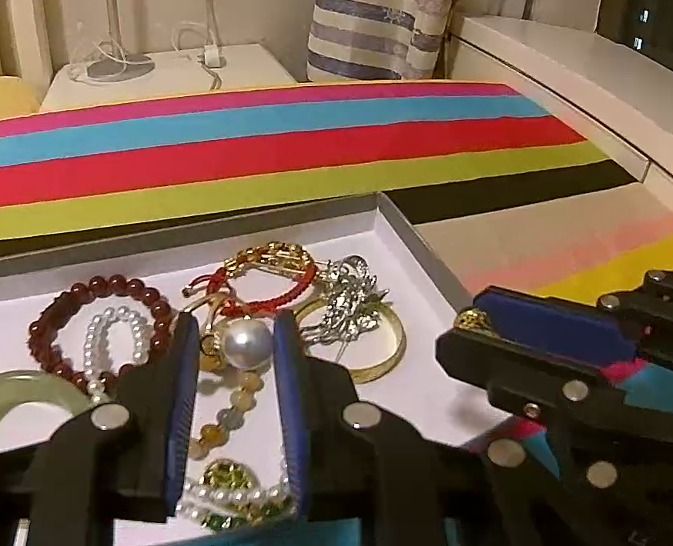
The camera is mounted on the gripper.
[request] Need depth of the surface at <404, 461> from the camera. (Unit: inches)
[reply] 3.0
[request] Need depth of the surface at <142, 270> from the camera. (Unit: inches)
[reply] 10.3
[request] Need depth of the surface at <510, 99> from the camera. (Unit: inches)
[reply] 22.6
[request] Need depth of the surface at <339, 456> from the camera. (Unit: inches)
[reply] 3.2
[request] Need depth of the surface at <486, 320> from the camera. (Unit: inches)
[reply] 6.4
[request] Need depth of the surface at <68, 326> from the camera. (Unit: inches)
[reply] 9.1
